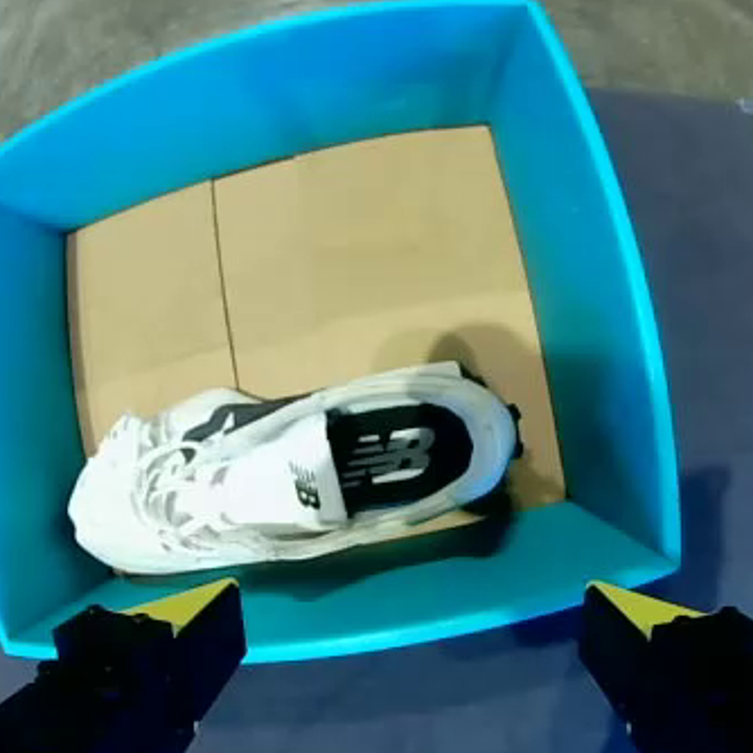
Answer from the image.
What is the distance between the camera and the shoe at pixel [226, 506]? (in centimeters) 23.0 centimeters
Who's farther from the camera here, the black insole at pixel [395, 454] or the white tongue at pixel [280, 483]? the black insole
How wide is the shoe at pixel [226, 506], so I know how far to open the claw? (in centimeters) 8.0 centimeters
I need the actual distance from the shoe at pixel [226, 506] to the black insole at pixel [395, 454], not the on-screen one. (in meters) 0.099 meters
